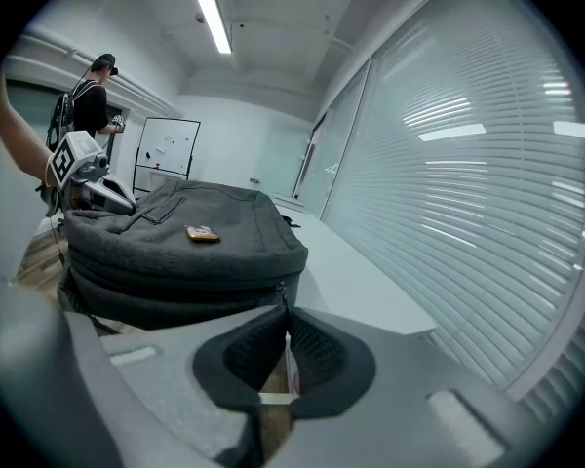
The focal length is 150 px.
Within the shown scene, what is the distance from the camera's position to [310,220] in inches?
34.12

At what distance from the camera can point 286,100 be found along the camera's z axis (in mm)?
2441

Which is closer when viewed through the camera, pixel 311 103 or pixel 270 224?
pixel 270 224

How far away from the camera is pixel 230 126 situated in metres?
2.466

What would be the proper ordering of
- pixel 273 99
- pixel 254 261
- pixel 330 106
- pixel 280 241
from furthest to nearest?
pixel 273 99 → pixel 330 106 → pixel 280 241 → pixel 254 261

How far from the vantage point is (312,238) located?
19.97 inches

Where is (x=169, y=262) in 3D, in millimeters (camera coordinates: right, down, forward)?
(-73, 17, 70)

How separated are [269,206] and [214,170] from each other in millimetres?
3039

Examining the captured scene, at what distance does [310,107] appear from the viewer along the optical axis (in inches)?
99.46

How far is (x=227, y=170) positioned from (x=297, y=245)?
3121 millimetres

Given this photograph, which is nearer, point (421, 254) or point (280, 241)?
point (280, 241)

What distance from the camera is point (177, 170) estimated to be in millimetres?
2001

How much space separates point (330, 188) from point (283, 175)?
6.971ft

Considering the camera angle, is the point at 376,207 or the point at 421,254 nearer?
the point at 421,254

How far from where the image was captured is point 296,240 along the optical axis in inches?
10.03

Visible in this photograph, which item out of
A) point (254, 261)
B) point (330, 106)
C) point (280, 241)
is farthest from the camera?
point (330, 106)

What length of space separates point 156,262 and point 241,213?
11.16 inches

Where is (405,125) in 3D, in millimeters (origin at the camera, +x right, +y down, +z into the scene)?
(451, -435, 421)

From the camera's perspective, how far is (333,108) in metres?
1.510

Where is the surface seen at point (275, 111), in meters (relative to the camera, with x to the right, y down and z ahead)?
(-0.341, -2.522, 2.492)

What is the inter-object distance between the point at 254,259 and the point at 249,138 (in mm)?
3274

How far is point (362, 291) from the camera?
0.864 ft

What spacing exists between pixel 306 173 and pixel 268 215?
1.900 metres
